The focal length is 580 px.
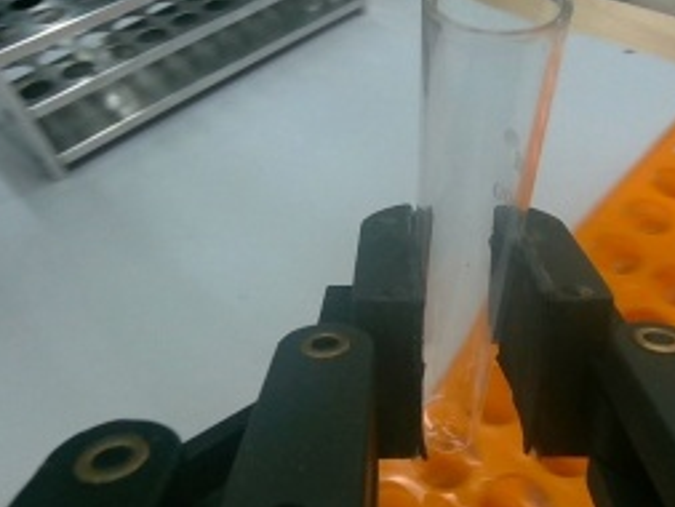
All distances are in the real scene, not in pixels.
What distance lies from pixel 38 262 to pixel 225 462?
0.859 feet

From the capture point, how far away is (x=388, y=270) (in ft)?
0.27

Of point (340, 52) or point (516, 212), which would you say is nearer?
point (516, 212)

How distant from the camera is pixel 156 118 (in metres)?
0.37

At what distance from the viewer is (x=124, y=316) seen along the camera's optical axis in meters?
0.27

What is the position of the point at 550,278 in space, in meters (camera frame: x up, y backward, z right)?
(-0.003, -0.076, 0.029)

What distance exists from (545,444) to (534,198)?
0.699ft

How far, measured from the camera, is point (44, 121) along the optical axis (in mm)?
324

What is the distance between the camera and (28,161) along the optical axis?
1.175ft

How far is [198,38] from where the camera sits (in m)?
0.35

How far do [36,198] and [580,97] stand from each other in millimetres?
307

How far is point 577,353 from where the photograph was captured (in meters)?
0.07

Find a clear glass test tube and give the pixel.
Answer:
(478, 169)

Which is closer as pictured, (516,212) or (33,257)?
(516,212)

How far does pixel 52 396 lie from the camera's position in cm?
24.3

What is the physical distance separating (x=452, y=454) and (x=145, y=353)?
0.15m

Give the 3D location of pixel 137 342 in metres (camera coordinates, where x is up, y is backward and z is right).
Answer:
(-0.037, -0.254, -0.082)

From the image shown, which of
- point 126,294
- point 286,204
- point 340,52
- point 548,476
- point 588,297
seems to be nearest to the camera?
point 588,297
